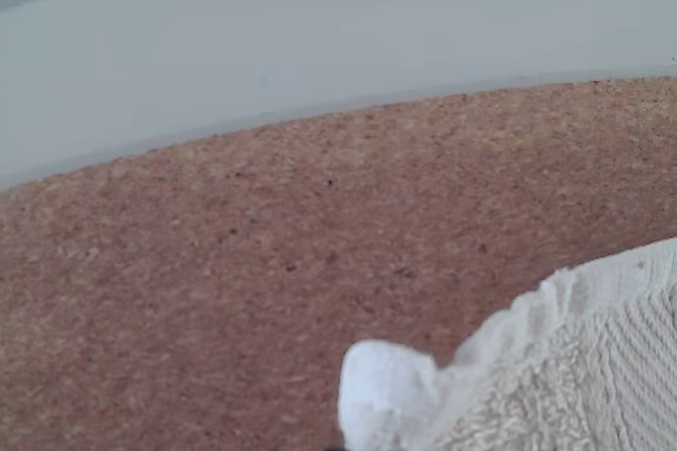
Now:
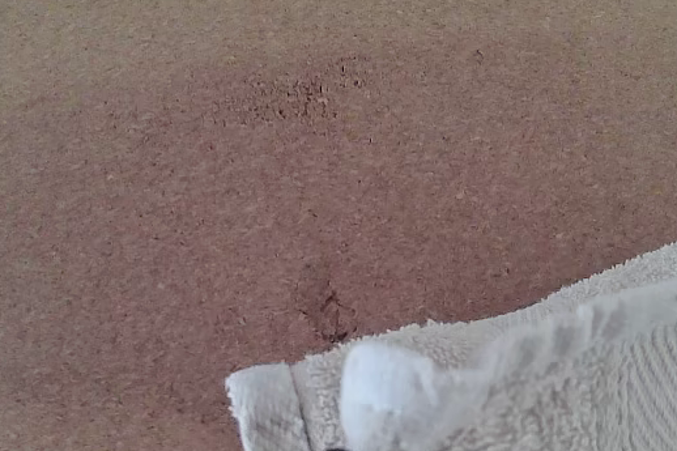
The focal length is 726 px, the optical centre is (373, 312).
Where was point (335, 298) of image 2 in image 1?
out of view
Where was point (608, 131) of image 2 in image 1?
out of view
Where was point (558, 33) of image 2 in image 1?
out of view
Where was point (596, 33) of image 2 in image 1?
out of view
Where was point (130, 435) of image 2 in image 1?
out of view
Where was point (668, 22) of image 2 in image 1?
out of view
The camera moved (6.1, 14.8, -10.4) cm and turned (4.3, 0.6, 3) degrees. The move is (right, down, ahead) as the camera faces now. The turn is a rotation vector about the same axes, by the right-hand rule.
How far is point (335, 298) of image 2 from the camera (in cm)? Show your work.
Same point in image 1: out of view, so can't triangulate
Depth by eye ≈ 20.4 cm
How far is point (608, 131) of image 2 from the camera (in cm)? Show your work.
Same point in image 1: out of view, so can't triangulate
Depth by eye ≈ 22.9 cm
